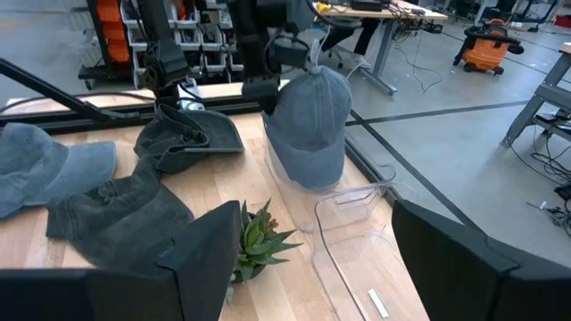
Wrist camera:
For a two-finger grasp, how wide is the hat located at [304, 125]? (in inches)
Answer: ~5 inches
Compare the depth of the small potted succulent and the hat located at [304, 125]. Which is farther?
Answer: the hat
